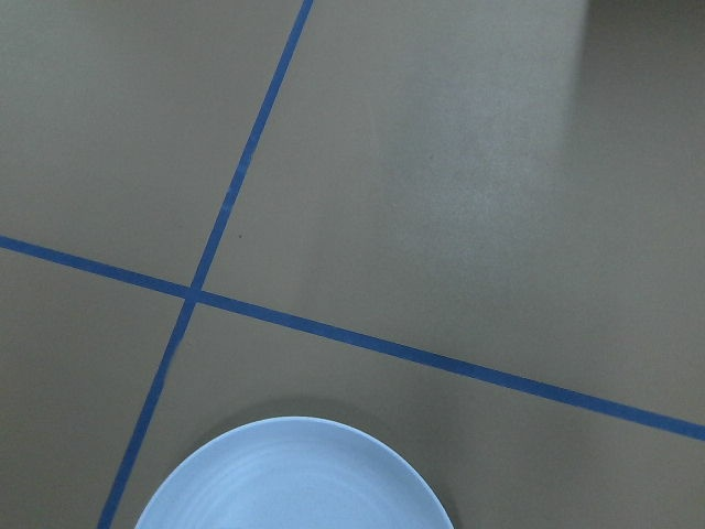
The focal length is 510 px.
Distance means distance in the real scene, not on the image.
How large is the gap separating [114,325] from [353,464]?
0.22 meters

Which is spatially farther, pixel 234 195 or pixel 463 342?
pixel 234 195

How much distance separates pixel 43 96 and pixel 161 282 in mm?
229

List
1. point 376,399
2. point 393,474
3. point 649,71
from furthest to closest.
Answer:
1. point 649,71
2. point 376,399
3. point 393,474

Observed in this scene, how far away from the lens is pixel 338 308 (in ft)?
1.31

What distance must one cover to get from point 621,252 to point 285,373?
27.5 centimetres

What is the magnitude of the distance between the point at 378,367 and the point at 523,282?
13.0 cm

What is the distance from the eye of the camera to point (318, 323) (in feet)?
1.30

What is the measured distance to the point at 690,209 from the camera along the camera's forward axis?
15.74 inches

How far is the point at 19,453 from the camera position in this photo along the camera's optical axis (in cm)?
38.6

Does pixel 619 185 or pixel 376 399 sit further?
pixel 619 185

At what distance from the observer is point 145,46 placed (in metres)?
0.49

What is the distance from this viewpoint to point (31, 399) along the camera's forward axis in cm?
39.7

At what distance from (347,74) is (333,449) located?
0.32m

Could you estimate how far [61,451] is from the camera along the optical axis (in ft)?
1.26

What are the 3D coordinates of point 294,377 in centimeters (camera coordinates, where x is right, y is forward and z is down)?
(-4.5, 38.7, 8.7)

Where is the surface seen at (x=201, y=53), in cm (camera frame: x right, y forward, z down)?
(-14.4, 47.9, -19.7)

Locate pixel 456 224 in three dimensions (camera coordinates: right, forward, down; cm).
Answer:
(8.3, 41.1, -3.1)

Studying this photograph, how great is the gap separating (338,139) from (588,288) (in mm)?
236

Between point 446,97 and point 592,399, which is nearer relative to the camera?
point 592,399

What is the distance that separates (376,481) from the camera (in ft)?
1.15

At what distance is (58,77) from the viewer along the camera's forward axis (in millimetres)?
485

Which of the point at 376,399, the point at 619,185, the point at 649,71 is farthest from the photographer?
the point at 649,71
